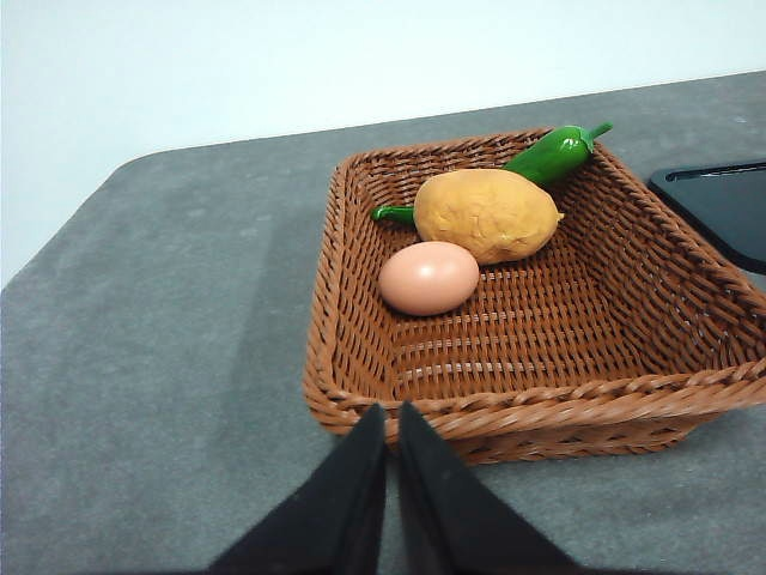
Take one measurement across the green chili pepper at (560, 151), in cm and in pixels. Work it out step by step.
Physical size ≈ 3.1 cm
Endpoints: (548, 133), (572, 169)
Size in the image = √((572 − 548)² + (169 − 133)²) = 43 px
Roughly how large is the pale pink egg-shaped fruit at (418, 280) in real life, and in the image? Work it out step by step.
Physical size ≈ 5.8 cm
Endpoints: (381, 290), (477, 266)
Size in the image = √((477 − 381)² + (290 − 266)²) = 99 px
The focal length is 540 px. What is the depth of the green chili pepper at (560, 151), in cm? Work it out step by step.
Depth = focal length × physical size / size in the image = 540 × 3.1 / 43 = 38.9 cm
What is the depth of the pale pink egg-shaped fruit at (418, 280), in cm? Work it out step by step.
Depth = focal length × physical size / size in the image = 540 × 5.8 / 99 = 31.6 cm
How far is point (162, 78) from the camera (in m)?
0.653
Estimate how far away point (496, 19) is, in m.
0.664
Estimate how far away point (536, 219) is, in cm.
33.6
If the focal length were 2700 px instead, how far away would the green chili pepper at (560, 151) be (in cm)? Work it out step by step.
Depth = focal length × physical size / size in the image = 2700 × 3.1 / 43 = 194.7 cm
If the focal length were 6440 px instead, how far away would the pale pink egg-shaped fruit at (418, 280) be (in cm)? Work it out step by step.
Depth = focal length × physical size / size in the image = 6440 × 5.8 / 99 = 377.3 cm
